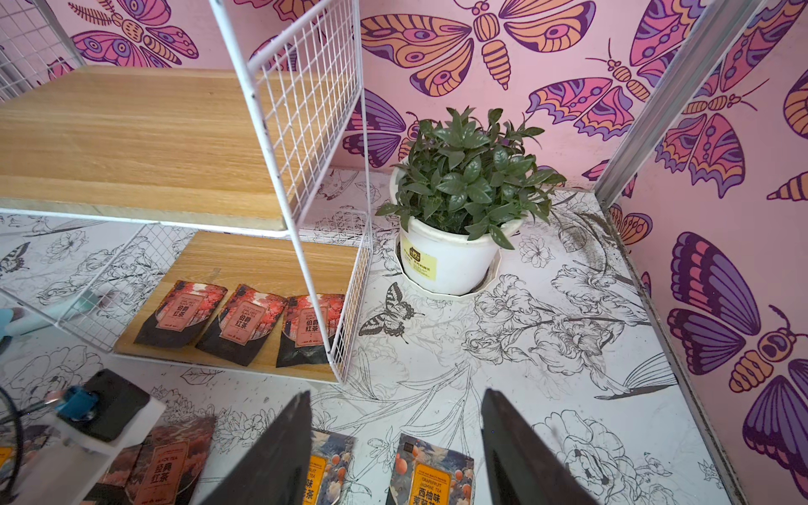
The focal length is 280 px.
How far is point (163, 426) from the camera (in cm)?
31.4
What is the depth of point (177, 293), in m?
0.399
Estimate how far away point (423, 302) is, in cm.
41.1
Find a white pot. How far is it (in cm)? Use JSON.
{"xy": [444, 260], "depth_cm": 33.8}
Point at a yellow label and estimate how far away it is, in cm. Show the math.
Position in the image: (430, 481)
Edges: (412, 484), (449, 488)
Span in pixels = √((449 - 412)² + (488 - 484)²) = 37 px
True span ≈ 3.7 cm
Distance from the camera = focal length × true span / span in pixels = 280 × 3.7 / 37 = 28.0 cm
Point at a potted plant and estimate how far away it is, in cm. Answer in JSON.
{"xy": [467, 179], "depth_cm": 26.4}
